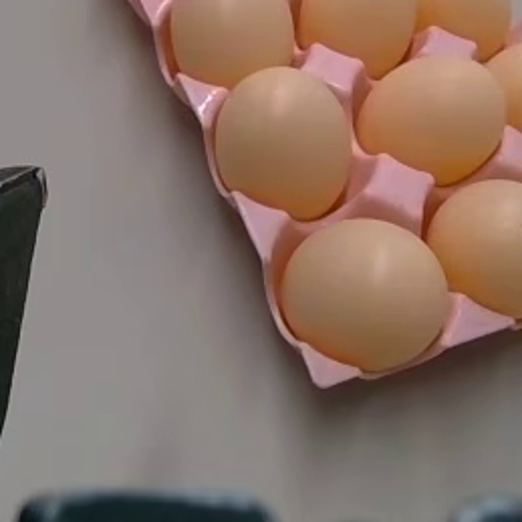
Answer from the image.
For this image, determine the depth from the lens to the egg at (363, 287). 19.3 centimeters
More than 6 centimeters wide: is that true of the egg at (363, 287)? no
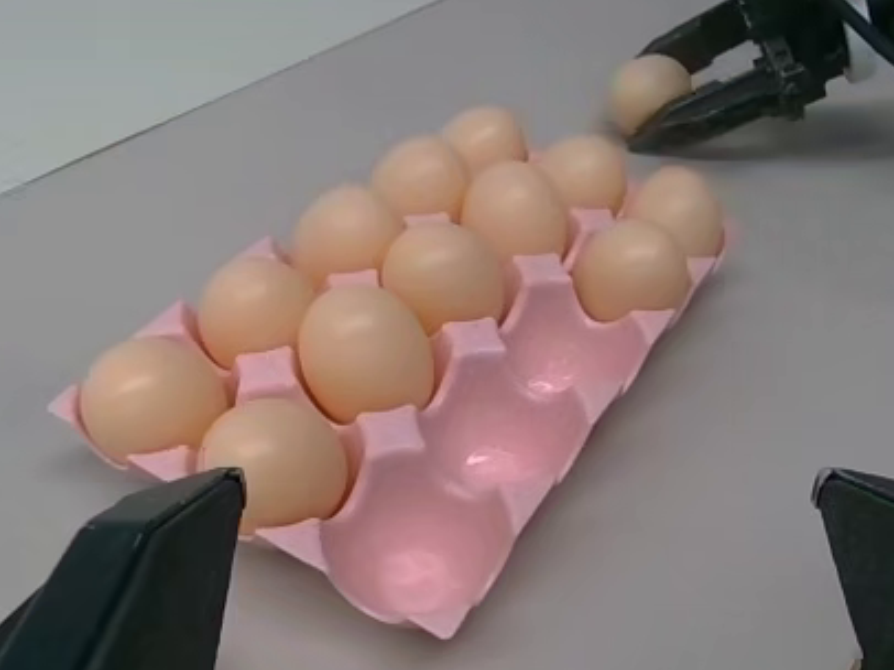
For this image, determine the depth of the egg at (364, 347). 24.7 centimeters
